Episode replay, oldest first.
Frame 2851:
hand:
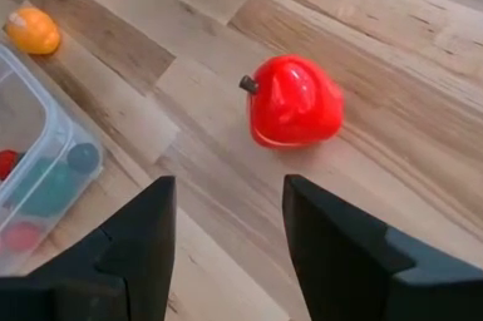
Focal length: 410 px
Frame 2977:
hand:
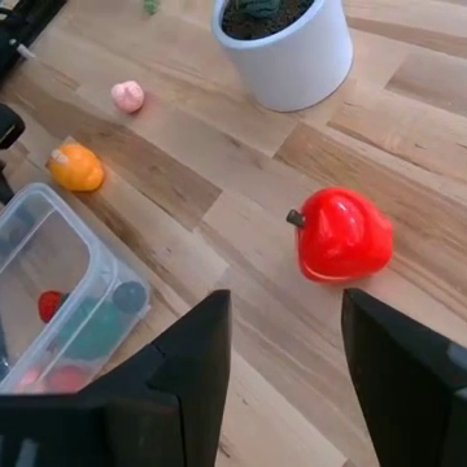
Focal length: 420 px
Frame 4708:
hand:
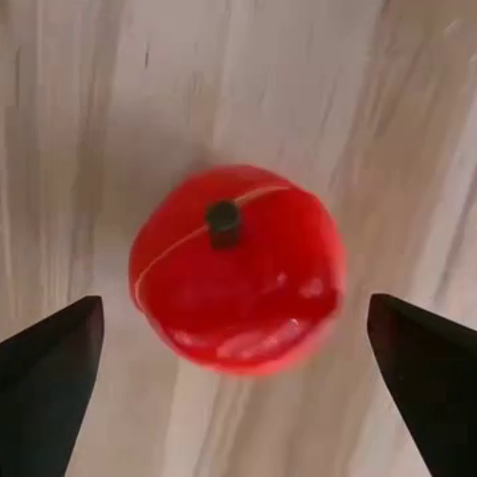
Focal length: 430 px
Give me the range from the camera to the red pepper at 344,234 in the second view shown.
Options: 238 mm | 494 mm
238 mm
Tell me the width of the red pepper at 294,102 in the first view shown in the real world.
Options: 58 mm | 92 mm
58 mm
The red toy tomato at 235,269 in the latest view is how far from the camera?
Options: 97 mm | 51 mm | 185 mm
97 mm
